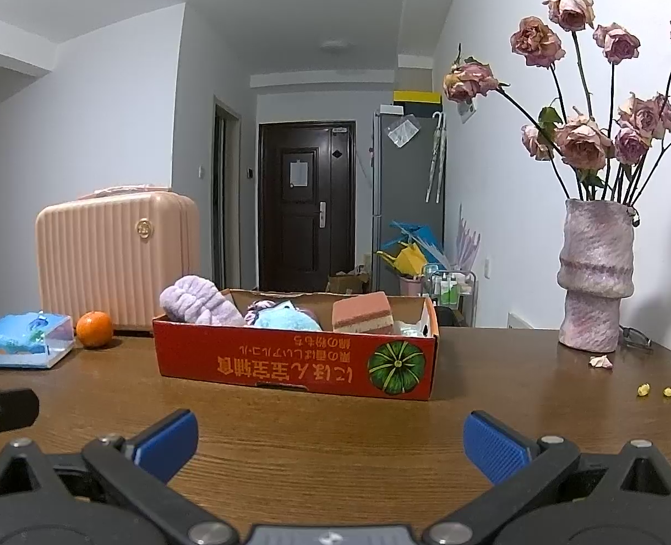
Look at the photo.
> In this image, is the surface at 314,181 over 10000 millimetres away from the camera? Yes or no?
No
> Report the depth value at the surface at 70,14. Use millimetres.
2291 millimetres
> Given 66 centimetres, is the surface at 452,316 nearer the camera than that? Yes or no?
No
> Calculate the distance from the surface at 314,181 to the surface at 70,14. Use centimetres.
339.5 centimetres
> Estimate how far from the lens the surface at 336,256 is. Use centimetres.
505.2 centimetres
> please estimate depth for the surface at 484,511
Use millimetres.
59 millimetres
